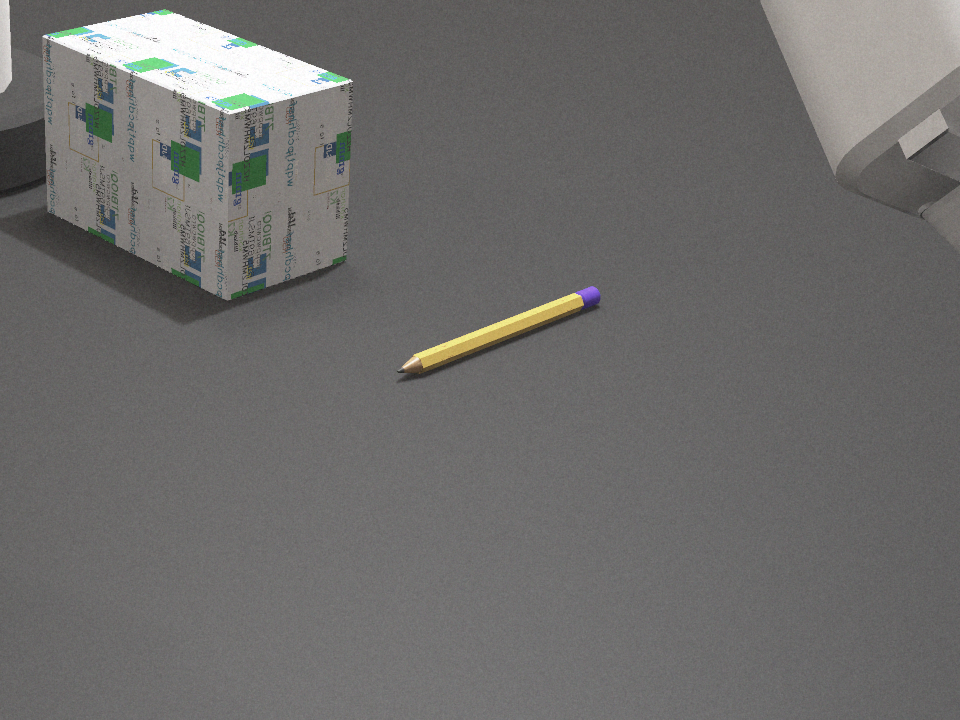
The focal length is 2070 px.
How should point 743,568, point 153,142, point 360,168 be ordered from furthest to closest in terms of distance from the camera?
point 360,168, point 153,142, point 743,568

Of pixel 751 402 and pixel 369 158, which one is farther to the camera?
pixel 369 158

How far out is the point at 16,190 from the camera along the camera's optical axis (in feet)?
2.968

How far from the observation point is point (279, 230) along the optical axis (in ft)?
2.699

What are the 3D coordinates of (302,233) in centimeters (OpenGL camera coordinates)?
(-7.2, 5.1, -83.3)

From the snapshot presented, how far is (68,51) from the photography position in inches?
33.10

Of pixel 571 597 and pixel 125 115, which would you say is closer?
pixel 571 597

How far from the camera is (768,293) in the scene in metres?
0.857

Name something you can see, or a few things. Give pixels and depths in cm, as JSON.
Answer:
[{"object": "box", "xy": [198, 150], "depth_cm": 80.0}]

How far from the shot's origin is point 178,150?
809 mm

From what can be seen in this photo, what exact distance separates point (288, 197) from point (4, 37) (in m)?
0.179

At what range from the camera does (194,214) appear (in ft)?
2.668

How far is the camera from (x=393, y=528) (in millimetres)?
668

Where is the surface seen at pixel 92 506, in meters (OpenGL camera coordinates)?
(-0.125, -0.047, -0.668)

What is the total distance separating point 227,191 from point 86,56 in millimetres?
93

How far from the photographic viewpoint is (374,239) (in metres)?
0.882

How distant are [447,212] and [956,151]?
0.502m

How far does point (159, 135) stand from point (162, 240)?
0.044 meters
